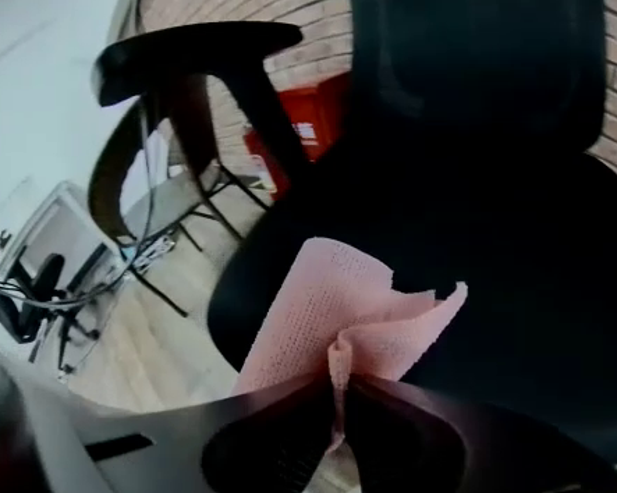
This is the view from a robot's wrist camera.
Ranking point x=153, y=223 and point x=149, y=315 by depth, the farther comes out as point x=149, y=315.
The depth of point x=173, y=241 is 122.5 cm.
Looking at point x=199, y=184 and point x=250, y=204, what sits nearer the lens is point x=199, y=184.
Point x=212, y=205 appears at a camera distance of 54.9 cm.
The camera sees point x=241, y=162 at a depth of 119.9 cm.
